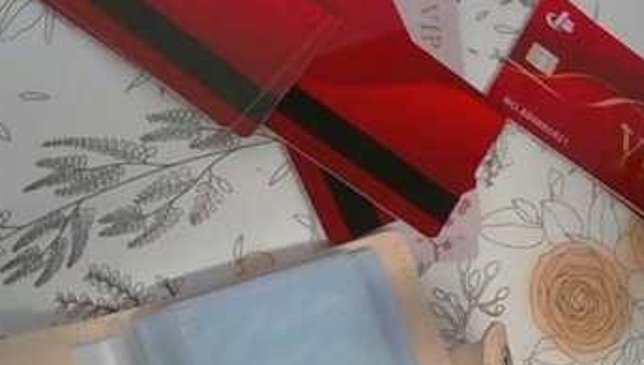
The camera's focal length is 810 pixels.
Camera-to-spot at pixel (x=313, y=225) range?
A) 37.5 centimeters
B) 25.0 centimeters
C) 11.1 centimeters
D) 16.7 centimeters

B)

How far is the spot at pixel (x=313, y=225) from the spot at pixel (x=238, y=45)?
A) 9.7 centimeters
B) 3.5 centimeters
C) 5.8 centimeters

C)

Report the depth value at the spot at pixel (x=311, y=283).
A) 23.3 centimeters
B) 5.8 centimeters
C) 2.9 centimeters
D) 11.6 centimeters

A)

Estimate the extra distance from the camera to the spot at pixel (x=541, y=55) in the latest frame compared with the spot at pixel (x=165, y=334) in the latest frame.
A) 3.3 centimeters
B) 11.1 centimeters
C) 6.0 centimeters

C)

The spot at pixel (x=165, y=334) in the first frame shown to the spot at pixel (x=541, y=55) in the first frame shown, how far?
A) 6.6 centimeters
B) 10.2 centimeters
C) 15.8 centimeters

C)

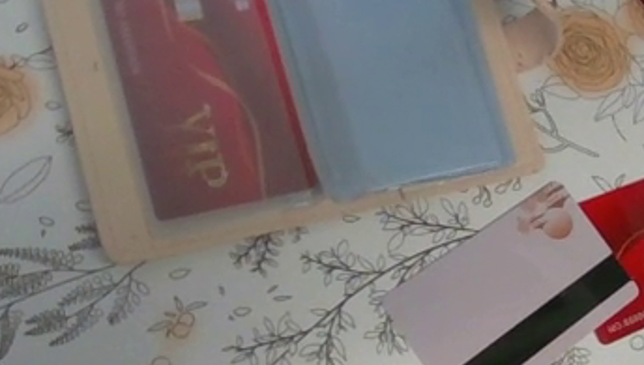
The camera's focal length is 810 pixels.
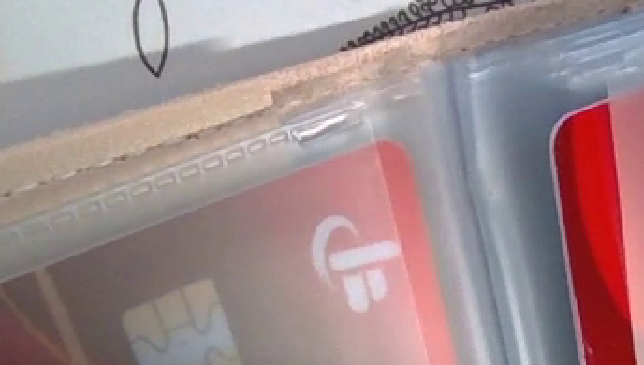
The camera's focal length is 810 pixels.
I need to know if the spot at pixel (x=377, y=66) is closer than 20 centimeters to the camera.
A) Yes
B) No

A)

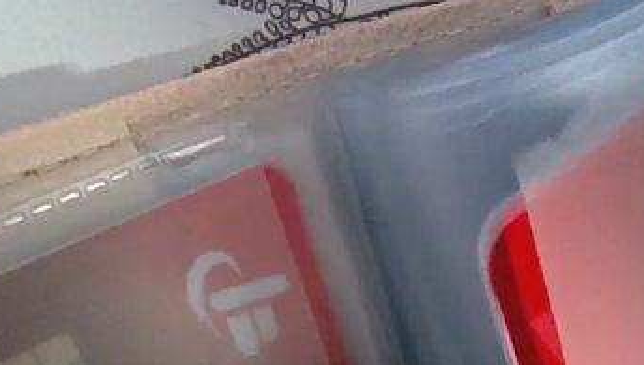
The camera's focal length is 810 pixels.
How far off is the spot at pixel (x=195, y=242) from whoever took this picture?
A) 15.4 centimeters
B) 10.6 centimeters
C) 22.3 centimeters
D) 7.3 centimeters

D)

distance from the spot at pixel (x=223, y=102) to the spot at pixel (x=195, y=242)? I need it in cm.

1.3 centimeters

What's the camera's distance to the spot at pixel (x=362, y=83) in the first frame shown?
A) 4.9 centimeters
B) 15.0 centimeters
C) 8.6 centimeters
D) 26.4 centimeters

D)

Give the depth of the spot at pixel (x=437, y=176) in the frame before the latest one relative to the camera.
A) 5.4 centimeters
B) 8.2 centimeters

B)

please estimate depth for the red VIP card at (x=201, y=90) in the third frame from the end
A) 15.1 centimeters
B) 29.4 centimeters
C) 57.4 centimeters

B)

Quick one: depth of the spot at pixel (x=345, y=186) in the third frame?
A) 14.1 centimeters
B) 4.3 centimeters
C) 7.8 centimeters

C)

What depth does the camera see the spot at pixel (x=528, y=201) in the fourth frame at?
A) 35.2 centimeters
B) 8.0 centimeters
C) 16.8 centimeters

B)

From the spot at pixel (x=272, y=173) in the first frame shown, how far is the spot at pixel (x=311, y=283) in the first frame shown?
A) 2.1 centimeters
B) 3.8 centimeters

B)

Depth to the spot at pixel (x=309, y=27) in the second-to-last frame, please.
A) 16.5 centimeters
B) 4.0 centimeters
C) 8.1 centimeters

C)

